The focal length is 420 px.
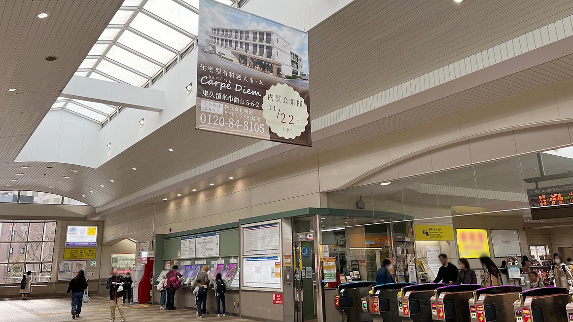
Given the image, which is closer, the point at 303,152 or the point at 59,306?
the point at 303,152

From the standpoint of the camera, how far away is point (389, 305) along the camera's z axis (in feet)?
29.2

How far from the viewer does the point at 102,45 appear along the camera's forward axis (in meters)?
11.3

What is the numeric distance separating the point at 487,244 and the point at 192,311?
378 inches

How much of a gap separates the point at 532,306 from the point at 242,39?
5.69 m

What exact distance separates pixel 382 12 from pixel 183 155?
29.0 ft

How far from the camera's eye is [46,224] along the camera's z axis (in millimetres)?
25698

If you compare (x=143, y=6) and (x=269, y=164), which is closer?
(x=143, y=6)

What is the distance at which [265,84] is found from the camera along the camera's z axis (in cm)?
505

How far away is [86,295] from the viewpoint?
15375 millimetres

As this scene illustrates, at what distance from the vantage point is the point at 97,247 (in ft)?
86.4

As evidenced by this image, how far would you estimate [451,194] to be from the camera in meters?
8.29

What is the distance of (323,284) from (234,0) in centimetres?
662

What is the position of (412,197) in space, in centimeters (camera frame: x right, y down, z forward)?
(270, 78, 894)

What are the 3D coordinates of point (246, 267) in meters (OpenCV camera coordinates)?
(-1.11, 2.93, 11.57)

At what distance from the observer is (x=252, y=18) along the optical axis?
16.6ft

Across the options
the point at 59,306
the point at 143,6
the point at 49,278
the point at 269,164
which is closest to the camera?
the point at 143,6

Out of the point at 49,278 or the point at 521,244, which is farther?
the point at 49,278

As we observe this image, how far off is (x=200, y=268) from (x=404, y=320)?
7.99 meters

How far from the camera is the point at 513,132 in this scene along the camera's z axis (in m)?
7.47

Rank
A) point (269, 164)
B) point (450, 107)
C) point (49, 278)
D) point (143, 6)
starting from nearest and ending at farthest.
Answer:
point (450, 107) < point (143, 6) < point (269, 164) < point (49, 278)

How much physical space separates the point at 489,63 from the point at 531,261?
4.08m

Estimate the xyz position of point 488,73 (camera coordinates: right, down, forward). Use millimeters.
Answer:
(3232, -1402, 6618)
